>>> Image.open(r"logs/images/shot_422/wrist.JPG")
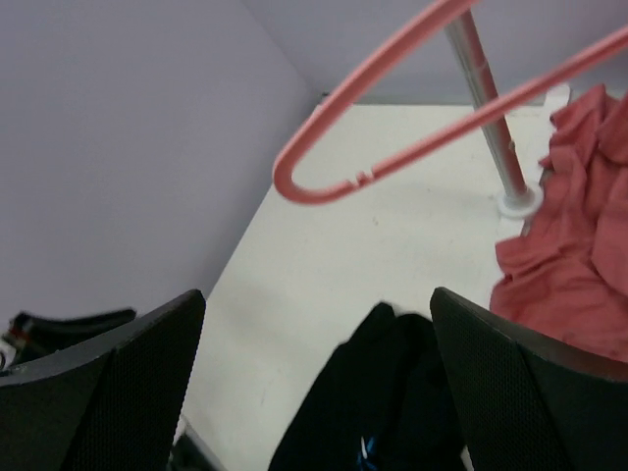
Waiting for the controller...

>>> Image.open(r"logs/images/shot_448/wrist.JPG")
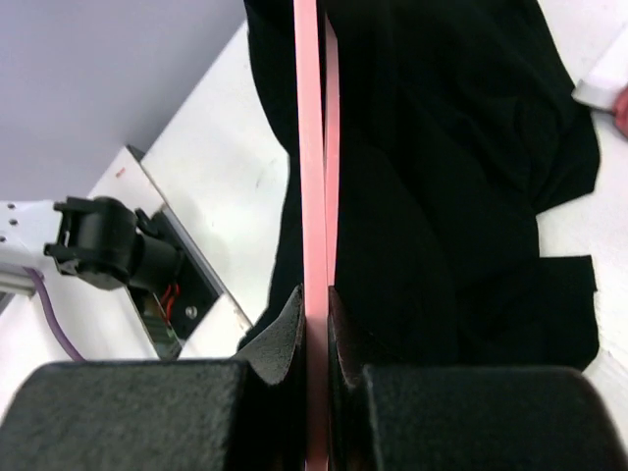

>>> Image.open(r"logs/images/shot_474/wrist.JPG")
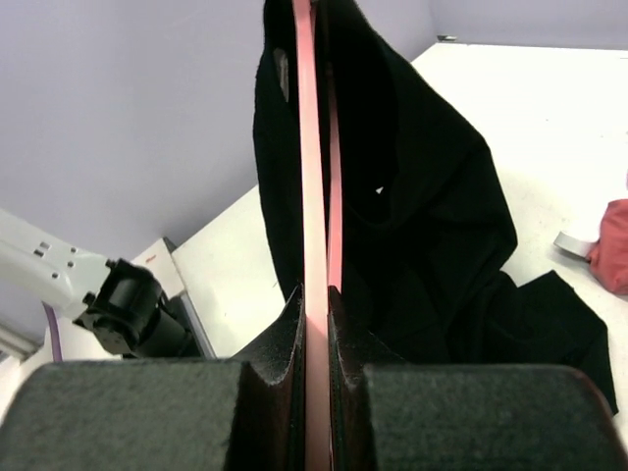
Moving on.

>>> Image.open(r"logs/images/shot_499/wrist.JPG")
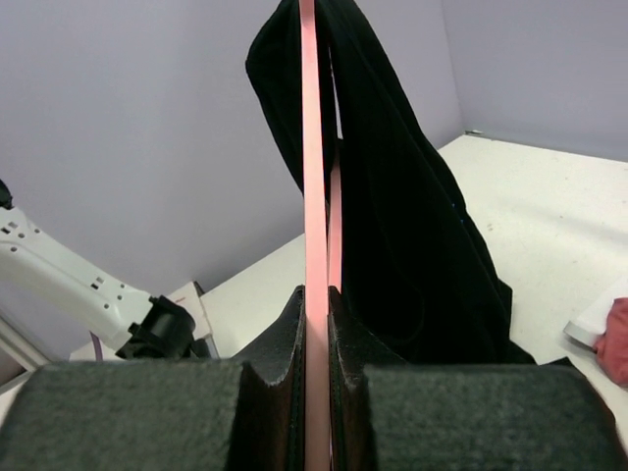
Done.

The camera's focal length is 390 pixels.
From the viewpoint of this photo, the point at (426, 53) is eighty-five centimetres away.
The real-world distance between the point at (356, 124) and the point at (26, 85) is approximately sixty-one centimetres.
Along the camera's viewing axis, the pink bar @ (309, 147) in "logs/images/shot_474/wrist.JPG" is fourteen centimetres out.
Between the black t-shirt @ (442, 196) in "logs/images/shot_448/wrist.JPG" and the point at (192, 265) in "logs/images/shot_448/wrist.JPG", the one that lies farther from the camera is the point at (192, 265) in "logs/images/shot_448/wrist.JPG".
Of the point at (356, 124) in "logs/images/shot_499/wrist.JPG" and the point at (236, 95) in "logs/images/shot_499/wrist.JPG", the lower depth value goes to the point at (356, 124) in "logs/images/shot_499/wrist.JPG".
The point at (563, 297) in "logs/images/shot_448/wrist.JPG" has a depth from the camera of twenty-eight centimetres.
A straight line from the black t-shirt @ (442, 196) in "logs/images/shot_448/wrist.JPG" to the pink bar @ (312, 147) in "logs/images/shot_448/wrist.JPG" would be twenty-one centimetres long.
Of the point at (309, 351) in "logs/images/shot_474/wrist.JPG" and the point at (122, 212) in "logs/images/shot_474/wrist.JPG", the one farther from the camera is the point at (122, 212) in "logs/images/shot_474/wrist.JPG".
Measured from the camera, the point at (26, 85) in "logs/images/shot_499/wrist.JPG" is fifty-seven centimetres away.
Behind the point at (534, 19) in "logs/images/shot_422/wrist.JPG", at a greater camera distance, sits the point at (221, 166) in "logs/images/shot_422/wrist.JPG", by thirty-two centimetres.
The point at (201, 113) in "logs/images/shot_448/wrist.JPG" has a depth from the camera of sixty centimetres.
